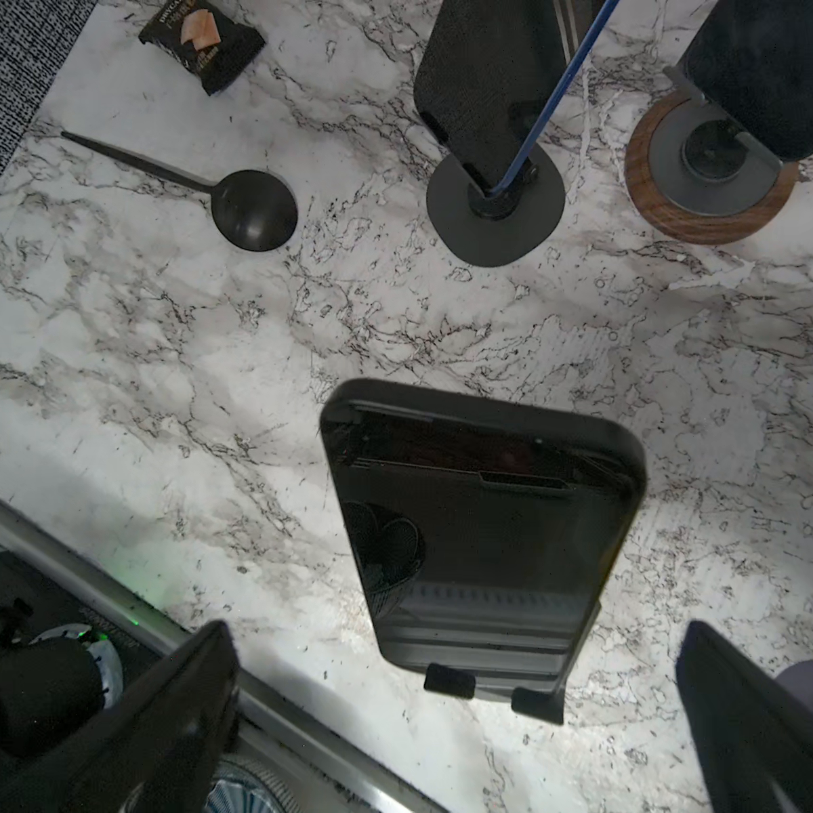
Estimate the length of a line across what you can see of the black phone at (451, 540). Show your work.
Physical size ≈ 7.2 cm
Endpoints: (345, 522), (611, 568)
Size in the image = √((611 - 345)² + (568 - 522)²) = 270 px
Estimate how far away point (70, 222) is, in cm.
33.6
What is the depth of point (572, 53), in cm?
17.6
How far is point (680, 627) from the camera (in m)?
0.24
